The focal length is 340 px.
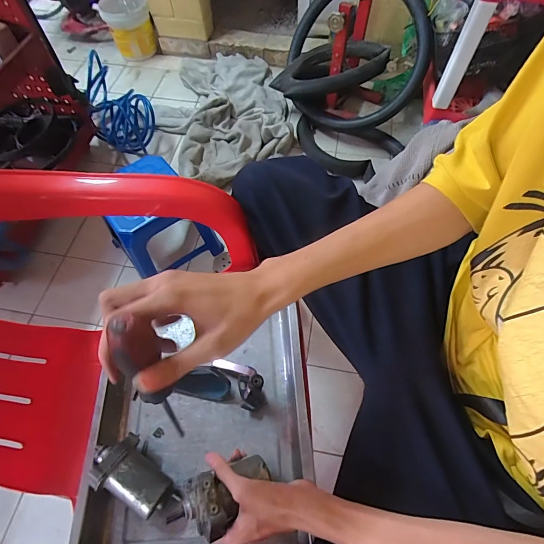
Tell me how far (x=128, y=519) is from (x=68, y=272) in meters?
0.866

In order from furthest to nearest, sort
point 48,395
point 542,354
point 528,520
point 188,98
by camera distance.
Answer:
point 188,98, point 48,395, point 528,520, point 542,354

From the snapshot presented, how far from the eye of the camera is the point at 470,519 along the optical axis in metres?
0.324

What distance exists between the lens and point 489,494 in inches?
13.33

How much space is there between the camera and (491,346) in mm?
393

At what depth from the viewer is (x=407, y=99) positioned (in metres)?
1.185

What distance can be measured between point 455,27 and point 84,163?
134.5 centimetres

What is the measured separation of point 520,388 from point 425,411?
0.502 ft

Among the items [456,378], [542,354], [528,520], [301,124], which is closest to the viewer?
[542,354]

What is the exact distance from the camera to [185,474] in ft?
1.534

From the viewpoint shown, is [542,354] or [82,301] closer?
[542,354]

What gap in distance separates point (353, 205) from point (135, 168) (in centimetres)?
69.7

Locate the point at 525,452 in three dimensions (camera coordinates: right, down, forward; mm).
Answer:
(207, 147, 280)

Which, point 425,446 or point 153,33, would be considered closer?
point 425,446

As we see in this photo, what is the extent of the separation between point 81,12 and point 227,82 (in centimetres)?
117.8

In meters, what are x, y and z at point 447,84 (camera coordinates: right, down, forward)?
(0.510, -0.545, 0.998)

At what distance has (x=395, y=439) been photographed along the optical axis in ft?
1.315

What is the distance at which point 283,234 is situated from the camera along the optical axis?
460 mm

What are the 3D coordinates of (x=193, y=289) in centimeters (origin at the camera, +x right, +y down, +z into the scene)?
(-6.0, 1.3, 26.1)

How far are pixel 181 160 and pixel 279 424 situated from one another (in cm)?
103.2

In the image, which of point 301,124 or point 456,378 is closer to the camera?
point 456,378

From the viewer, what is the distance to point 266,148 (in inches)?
50.88

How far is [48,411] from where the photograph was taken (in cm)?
49.9
